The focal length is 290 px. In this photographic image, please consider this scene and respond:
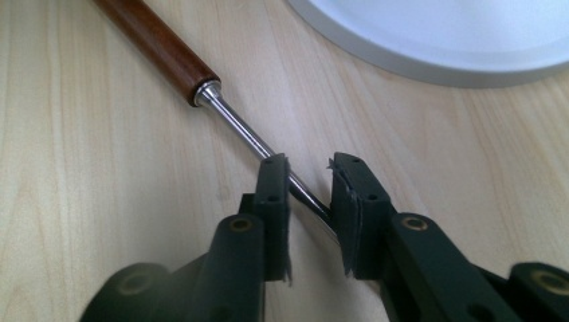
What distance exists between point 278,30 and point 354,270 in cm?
12.1

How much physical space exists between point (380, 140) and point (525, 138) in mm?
67

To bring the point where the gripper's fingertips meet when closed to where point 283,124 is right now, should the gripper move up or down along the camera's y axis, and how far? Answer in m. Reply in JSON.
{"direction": "up", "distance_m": 0.023}

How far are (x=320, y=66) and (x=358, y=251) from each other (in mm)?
96

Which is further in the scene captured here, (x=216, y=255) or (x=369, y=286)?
(x=369, y=286)

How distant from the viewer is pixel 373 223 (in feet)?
0.24

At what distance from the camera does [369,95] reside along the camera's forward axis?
5.40 inches

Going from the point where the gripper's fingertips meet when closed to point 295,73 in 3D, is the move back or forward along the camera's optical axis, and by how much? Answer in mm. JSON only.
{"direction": "forward", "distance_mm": 28}

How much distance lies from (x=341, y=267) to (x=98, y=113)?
125 millimetres

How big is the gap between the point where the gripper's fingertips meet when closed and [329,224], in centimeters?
2.1

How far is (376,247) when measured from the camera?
0.08 meters

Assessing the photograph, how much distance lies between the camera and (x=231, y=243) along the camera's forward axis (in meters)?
0.06

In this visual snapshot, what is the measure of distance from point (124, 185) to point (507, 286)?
12.9 centimetres

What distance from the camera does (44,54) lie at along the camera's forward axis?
5.59 inches

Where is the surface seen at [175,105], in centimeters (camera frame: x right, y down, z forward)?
(-5.0, -2.5, 13.4)

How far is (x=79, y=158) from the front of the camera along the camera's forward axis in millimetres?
125

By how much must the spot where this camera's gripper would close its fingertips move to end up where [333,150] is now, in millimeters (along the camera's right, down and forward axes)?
(13, -11, 16)

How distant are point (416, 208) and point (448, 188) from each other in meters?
0.02

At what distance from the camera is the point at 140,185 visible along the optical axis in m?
0.12

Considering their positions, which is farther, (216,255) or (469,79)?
(469,79)

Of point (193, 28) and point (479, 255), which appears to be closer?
point (479, 255)

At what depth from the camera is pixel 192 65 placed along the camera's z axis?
0.410ft

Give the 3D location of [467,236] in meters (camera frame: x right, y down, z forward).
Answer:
(0.074, 0.031, 0.117)

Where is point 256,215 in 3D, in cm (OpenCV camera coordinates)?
(-0.7, 1.4, 7.4)

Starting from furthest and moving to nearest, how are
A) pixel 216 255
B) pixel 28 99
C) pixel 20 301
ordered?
pixel 28 99 > pixel 20 301 > pixel 216 255

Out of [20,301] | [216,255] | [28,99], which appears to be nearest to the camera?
[216,255]

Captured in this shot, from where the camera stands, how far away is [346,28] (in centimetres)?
13.6
